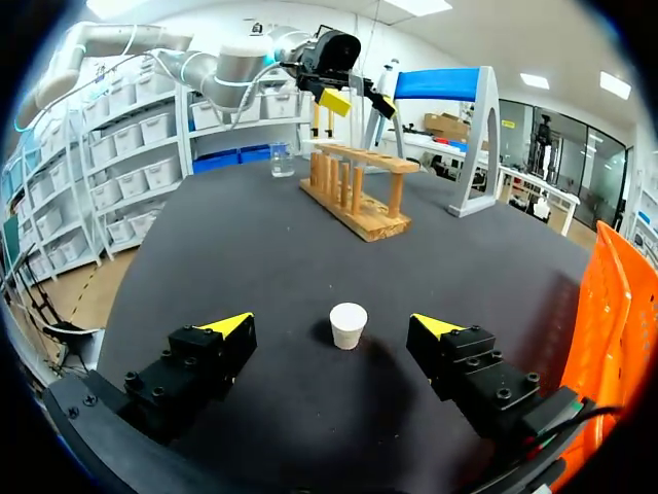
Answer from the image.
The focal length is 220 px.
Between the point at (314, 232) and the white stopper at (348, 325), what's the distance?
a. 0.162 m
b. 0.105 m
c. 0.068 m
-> a. 0.162 m
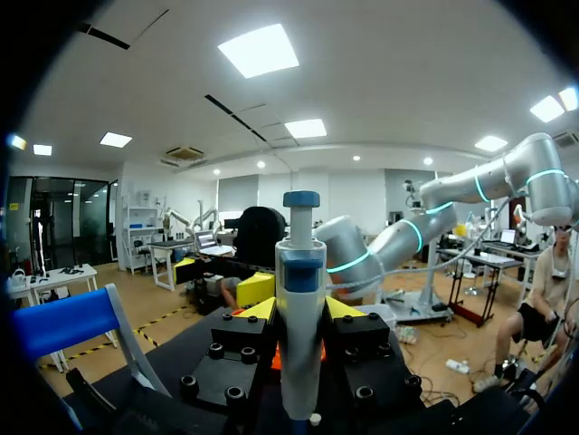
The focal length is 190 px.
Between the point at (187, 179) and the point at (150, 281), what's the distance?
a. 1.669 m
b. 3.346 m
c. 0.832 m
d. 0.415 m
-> b. 3.346 m
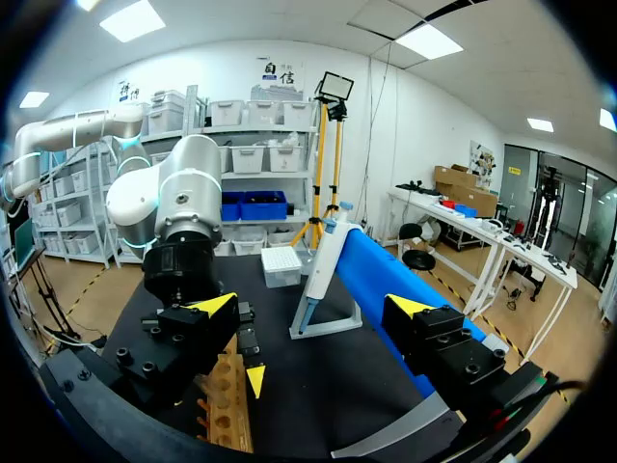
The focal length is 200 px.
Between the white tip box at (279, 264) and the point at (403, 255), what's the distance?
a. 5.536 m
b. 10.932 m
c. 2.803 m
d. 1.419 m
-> d. 1.419 m
